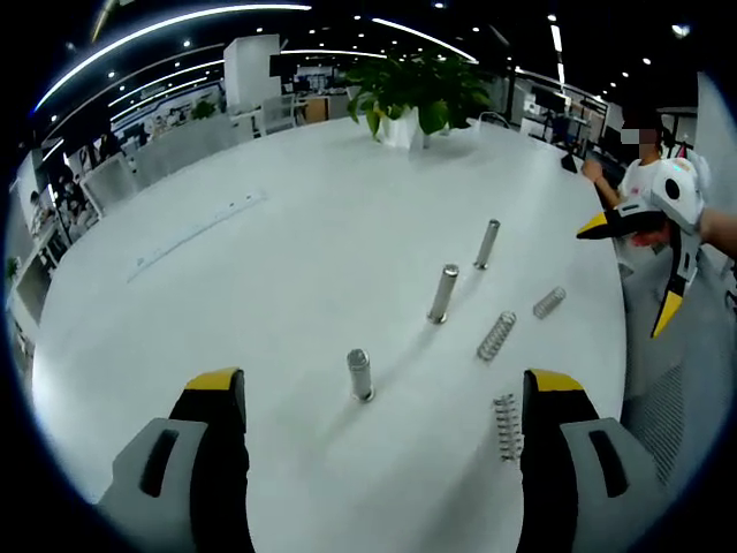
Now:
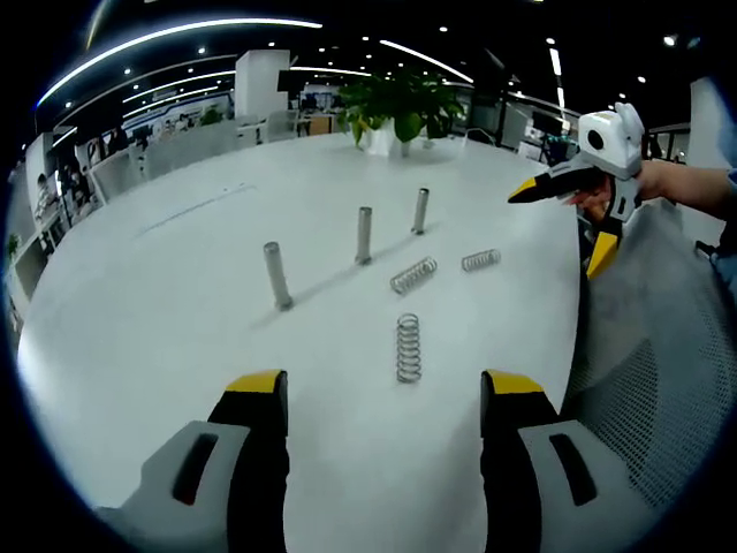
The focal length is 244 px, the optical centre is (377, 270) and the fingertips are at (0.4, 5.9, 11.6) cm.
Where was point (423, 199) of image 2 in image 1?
[492, 234]
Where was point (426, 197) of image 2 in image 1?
[496, 231]
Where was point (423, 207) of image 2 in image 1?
[490, 242]
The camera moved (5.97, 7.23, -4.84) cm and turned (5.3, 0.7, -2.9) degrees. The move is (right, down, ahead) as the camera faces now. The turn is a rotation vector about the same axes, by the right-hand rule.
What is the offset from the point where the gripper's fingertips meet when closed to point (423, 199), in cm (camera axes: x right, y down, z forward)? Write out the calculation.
In image 1: (492, 234)
Lens distortion: too large to triangulate
Estimated depth ≈ 27.3 cm
Right of the camera ≈ 5.3 cm
Down from the camera ≈ -8.2 cm
Offset = (right, down, depth) - fingertips = (5.3, -8.2, 27.3) - (0.4, 5.9, 11.6) = (4.9, -14.1, 15.7) cm
If I closed now, would that point be between the fingertips? no
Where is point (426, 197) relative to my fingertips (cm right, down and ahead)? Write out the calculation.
In image 1: (496, 231)
Lens distortion: too large to triangulate
Estimated depth ≈ 27.2 cm
Right of the camera ≈ 5.7 cm
Down from the camera ≈ -8.5 cm
Offset = (right, down, depth) - fingertips = (5.7, -8.5, 27.2) - (0.4, 5.9, 11.6) = (5.3, -14.4, 15.6) cm
If I closed now, would that point be between the fingertips? no
